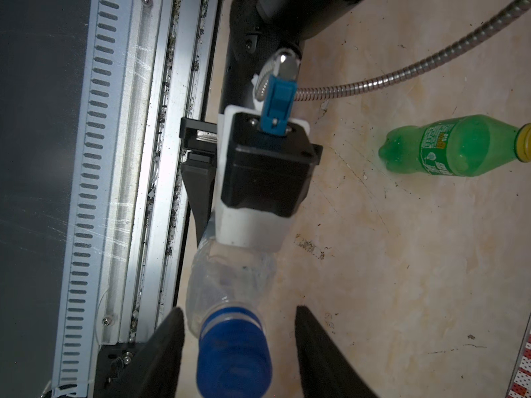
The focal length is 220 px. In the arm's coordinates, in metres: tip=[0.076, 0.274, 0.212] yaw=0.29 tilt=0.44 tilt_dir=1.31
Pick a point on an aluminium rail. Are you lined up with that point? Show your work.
Aluminium rail: pixel (133, 172)
Spot straight below the gripper: (204, 221)
Offset right in the image ≈ -0.084 m
Offset up in the image ≈ 0.058 m
Image right, in the arm's axes = (cos(yaw), sin(yaw)) = (cos(0.29), sin(0.29)) = (0.958, 0.286)
Image up, in the arm's axes = (-sin(yaw), cos(yaw)) = (-0.286, 0.958)
Move = offset right × image right + offset up × image up = -0.084 × (0.958, 0.286) + 0.058 × (-0.286, 0.958) = (-0.097, 0.032) m
Goal = tip + move = (0.076, 0.274) + (-0.097, 0.032) = (-0.021, 0.306) m
Length of the move = √((-0.097)² + 0.032²) = 0.102 m
Lined up (within 0.02 m)? 0.102 ≥ 0.02, so no
